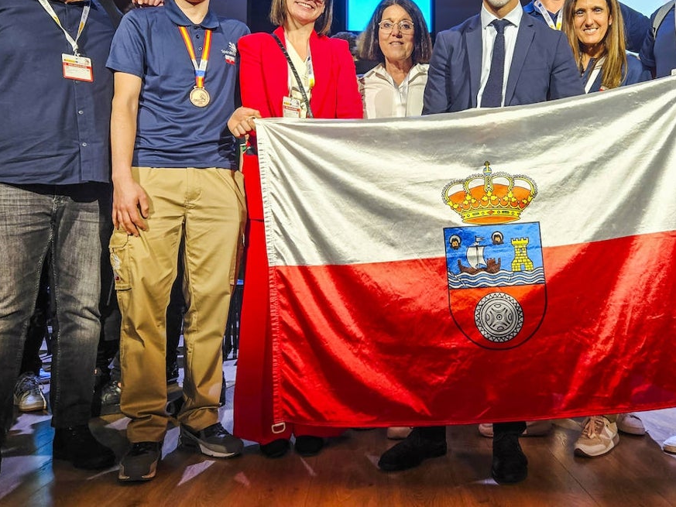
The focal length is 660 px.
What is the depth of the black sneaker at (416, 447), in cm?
219.5
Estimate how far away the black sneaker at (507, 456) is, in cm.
206.4
